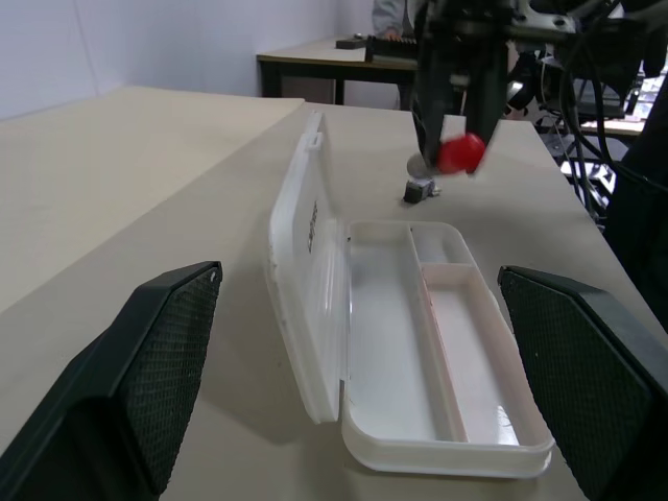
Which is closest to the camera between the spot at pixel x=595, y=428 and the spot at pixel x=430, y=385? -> The spot at pixel x=595, y=428
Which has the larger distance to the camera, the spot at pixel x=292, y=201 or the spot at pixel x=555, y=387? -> The spot at pixel x=292, y=201
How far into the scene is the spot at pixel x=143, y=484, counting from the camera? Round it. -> 0.06 m
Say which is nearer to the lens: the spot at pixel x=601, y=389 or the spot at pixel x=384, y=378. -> The spot at pixel x=601, y=389
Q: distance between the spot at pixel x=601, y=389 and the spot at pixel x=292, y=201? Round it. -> 0.09 m
